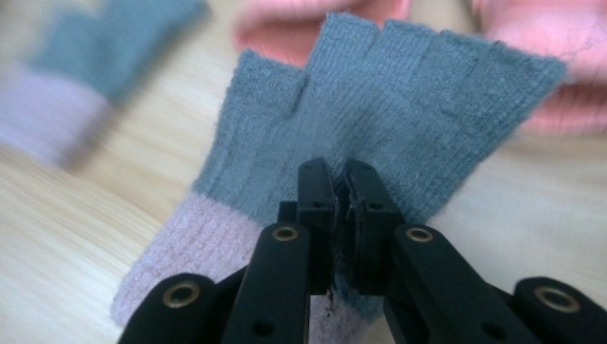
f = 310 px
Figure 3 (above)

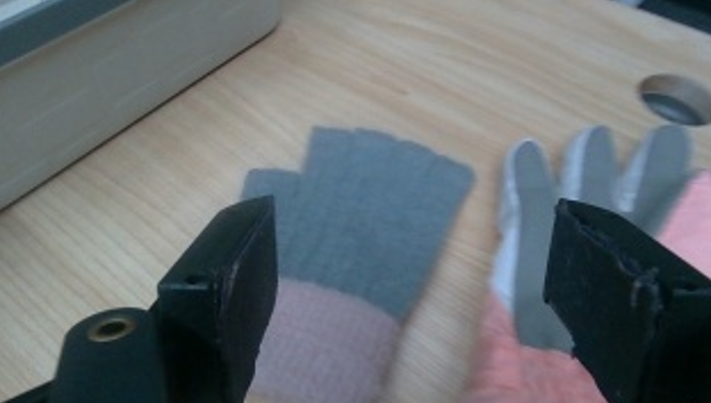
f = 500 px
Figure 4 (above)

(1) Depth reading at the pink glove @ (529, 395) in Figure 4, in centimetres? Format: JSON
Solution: {"answer_cm": 16.5}
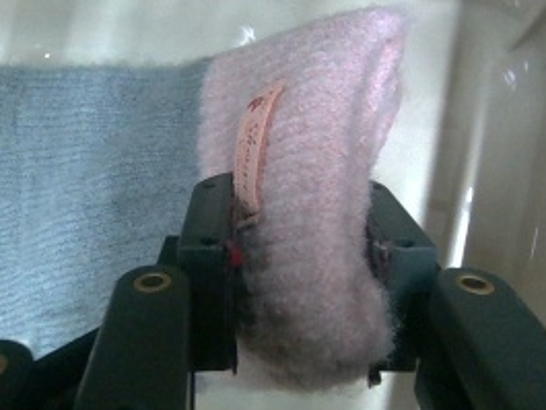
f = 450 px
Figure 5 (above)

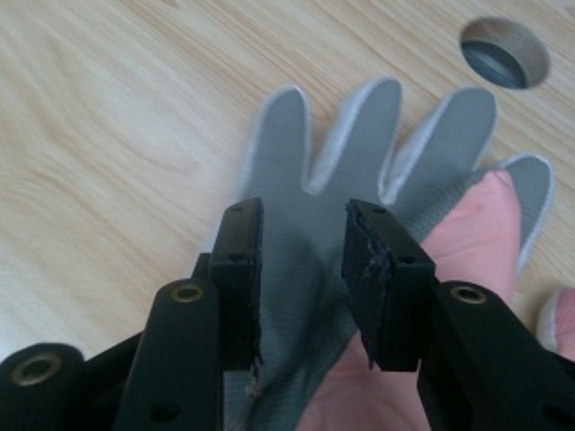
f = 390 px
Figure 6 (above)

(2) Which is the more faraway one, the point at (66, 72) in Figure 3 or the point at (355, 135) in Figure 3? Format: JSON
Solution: {"answer": "point at (66, 72) in Figure 3"}
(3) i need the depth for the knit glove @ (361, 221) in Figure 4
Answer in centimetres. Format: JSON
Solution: {"answer_cm": 24.3}
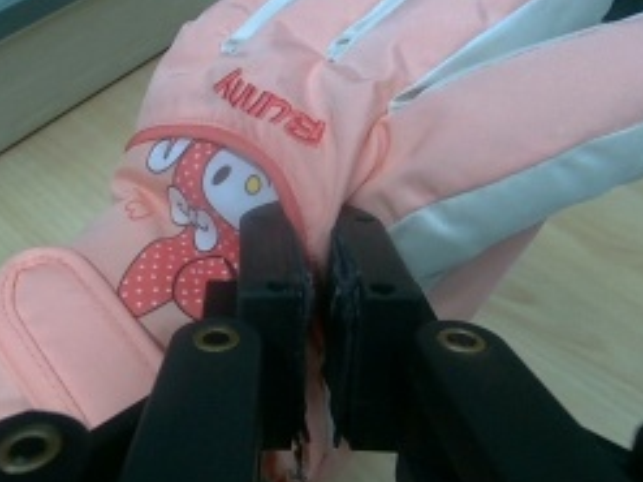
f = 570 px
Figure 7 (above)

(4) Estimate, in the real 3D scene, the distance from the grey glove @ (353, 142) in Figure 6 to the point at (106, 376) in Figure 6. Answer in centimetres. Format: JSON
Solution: {"answer_cm": 11.7}
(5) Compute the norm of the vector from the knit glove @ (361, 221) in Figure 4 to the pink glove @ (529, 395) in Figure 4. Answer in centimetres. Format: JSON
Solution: {"answer_cm": 11.1}
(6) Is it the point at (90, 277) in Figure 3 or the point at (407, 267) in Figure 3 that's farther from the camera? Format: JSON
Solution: {"answer": "point at (90, 277) in Figure 3"}
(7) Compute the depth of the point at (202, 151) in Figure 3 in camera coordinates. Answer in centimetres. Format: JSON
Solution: {"answer_cm": 18.8}
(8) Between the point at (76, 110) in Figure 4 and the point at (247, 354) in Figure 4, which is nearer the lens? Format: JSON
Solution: {"answer": "point at (247, 354) in Figure 4"}
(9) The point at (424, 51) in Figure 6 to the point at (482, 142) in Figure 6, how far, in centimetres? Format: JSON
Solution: {"answer_cm": 8.9}
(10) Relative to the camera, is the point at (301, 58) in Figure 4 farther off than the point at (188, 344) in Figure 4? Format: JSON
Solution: {"answer": true}
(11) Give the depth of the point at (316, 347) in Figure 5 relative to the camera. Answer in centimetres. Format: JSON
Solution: {"answer_cm": 8.1}
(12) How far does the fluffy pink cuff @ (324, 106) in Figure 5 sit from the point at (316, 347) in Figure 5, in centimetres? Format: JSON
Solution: {"answer_cm": 4.8}
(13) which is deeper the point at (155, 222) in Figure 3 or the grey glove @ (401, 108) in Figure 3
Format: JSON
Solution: {"answer": "point at (155, 222) in Figure 3"}
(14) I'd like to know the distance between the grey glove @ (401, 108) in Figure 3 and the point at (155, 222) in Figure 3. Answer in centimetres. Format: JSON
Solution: {"answer_cm": 14.3}
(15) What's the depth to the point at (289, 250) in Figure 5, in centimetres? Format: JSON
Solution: {"answer_cm": 8.7}
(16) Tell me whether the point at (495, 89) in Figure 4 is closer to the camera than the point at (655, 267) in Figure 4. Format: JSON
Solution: {"answer": false}
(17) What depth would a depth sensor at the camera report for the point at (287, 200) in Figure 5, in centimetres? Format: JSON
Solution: {"answer_cm": 9.0}
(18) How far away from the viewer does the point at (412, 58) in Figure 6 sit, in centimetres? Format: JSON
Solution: {"answer_cm": 20.5}
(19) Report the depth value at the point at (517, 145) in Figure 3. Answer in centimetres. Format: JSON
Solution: {"answer_cm": 17.1}
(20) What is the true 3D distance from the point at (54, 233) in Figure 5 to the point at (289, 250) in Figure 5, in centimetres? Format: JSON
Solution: {"answer_cm": 7.9}
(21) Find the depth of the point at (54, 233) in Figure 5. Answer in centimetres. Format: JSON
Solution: {"answer_cm": 12.8}
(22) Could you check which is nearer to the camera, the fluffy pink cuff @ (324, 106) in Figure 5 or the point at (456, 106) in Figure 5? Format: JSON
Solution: {"answer": "fluffy pink cuff @ (324, 106) in Figure 5"}
